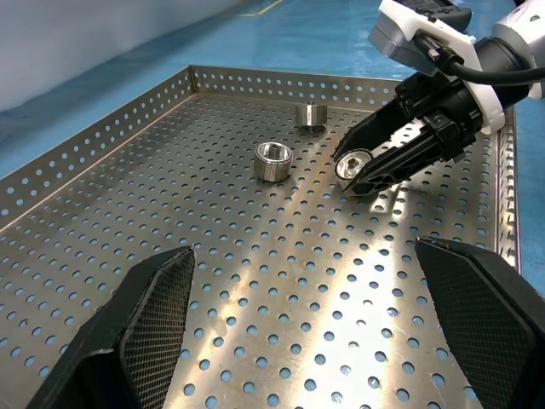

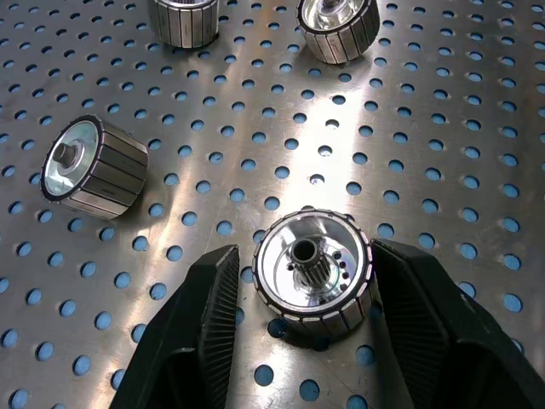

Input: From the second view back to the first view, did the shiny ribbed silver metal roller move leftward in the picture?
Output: No.
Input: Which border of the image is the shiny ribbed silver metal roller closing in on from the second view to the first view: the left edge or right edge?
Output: Right edge.
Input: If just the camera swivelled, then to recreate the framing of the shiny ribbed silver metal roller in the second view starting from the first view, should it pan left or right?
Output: Right.
